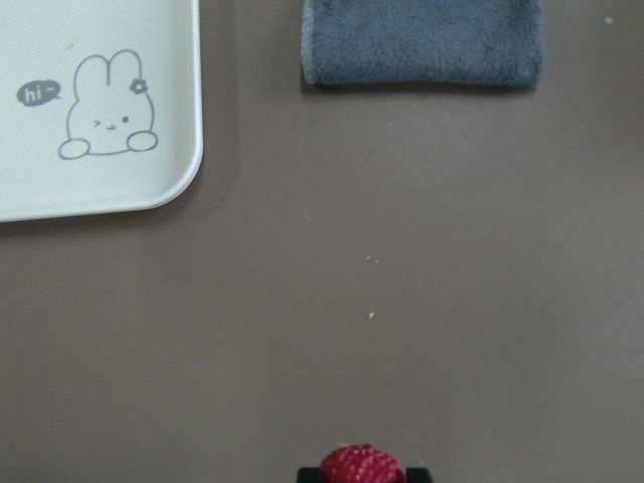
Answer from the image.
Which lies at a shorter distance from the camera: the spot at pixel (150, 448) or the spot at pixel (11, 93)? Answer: the spot at pixel (150, 448)
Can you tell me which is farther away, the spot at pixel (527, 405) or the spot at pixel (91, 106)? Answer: the spot at pixel (91, 106)
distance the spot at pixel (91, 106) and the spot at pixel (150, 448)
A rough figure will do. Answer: about 19 centimetres
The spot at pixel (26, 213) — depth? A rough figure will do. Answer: about 26 centimetres
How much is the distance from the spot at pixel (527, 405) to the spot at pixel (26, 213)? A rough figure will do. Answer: about 28 centimetres
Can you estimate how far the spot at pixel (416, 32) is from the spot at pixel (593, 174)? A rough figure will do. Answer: about 11 centimetres
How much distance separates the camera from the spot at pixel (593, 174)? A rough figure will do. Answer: about 23 centimetres
